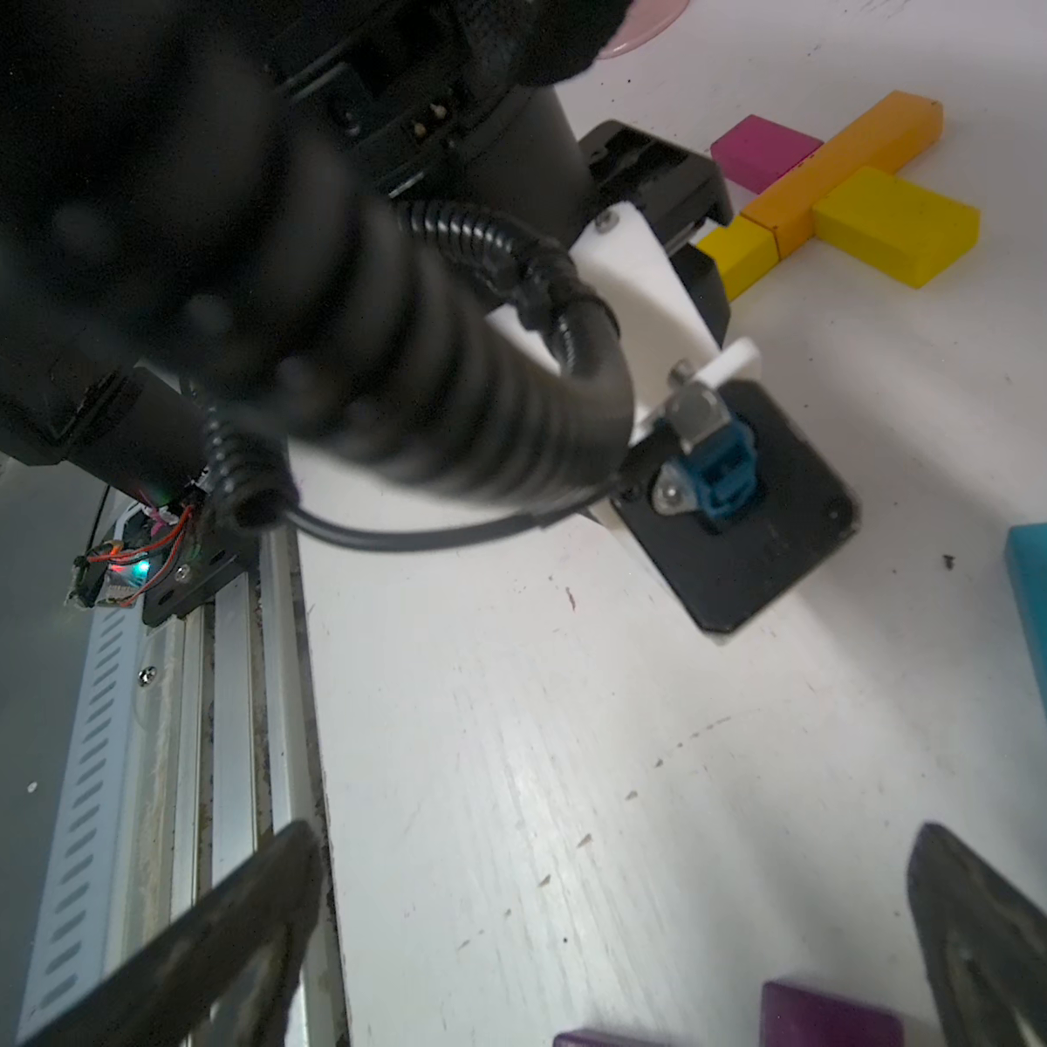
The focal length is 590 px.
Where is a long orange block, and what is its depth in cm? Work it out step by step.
Location: (889, 136)
Opposite edges: (768, 229), (934, 100)
Apparent size = sqrt((934 - 768)**2 + (229 - 100)**2) = 210 px
Physical size ~ 9.1 cm
Depth = focal length * physical size / apparent size = 590 * 9.1 / 210 = 25.6 cm
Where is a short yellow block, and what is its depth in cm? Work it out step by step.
Location: (901, 227)
Opposite edges: (822, 199), (961, 254)
Apparent size = sqrt((961 - 822)**2 + (254 - 199)**2) = 149 px
Physical size ~ 6.2 cm
Depth = focal length * physical size / apparent size = 590 * 6.2 / 149 = 24.6 cm
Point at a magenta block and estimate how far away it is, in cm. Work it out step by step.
Location: (790, 1012)
Opposite edges: (762, 1014), (891, 1014)
Apparent size = 891 - 762 = 129 px
Physical size ~ 2.8 cm
Depth = focal length * physical size / apparent size = 590 * 2.8 / 129 = 12.8 cm
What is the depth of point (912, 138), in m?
0.261
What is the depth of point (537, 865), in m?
0.178
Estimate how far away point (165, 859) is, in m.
0.237
